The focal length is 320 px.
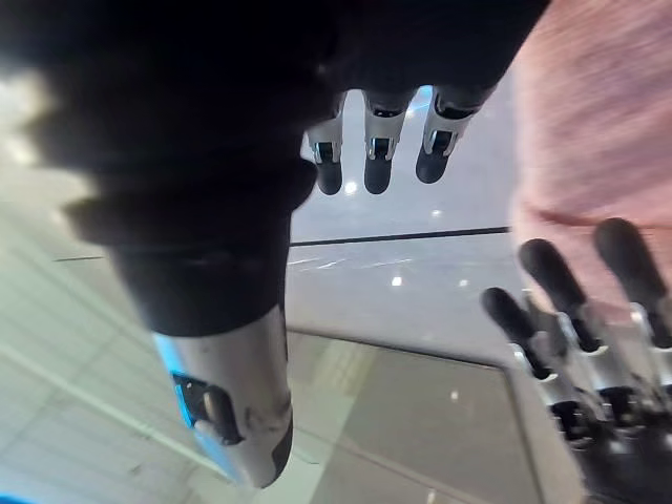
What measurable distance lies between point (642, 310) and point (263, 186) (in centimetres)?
16.1

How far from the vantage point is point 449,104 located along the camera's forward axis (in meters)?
0.101

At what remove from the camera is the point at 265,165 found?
0.172 feet

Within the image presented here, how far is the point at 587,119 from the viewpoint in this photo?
0.158 metres

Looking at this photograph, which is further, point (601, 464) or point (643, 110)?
point (643, 110)

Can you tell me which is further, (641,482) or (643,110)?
(643,110)

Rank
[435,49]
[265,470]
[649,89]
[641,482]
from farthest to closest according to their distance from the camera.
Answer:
[649,89]
[641,482]
[265,470]
[435,49]

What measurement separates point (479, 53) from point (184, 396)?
9.4 centimetres

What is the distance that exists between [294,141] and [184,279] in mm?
31

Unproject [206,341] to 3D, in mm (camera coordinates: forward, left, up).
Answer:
(60, 23, -15)

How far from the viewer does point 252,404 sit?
0.071 m

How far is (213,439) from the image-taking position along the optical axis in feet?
0.243

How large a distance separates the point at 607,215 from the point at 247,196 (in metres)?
0.222

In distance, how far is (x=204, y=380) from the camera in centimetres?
6.5

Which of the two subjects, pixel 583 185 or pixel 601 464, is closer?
pixel 601 464

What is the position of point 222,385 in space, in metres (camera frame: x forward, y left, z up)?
(0.066, 0.022, -0.025)

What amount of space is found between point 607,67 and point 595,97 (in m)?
0.013

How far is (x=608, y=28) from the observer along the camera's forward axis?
5.17 inches

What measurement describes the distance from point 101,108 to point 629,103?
20.9 cm

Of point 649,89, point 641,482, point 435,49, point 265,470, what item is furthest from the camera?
point 649,89

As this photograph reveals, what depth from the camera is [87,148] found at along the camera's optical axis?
4.4 centimetres

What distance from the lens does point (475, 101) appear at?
0.303 feet

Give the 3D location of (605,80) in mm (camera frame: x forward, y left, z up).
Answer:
(144, -129, 86)
